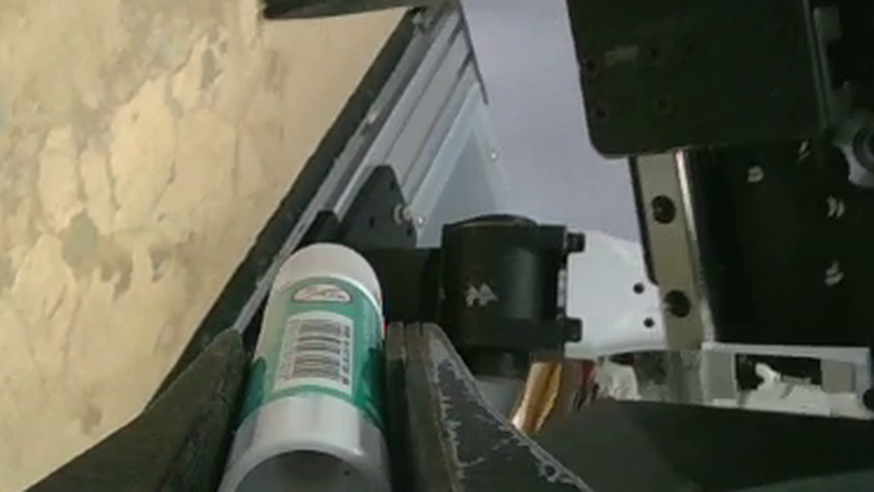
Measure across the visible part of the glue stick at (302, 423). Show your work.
Physical span ~ 1.6 cm
Endpoints: (238, 423), (381, 423)
Span in the image = 381 - 238 = 143 px
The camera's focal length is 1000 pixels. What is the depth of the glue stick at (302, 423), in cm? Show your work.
Distance from the camera = focal length * physical span / span in the image = 1000 * 1.6 / 143 = 11.2 cm
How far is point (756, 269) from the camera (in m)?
0.200
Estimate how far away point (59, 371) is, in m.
0.413
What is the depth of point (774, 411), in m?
0.188
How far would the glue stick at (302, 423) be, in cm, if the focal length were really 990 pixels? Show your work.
Distance from the camera = focal length * physical span / span in the image = 990 * 1.6 / 143 = 11.1 cm
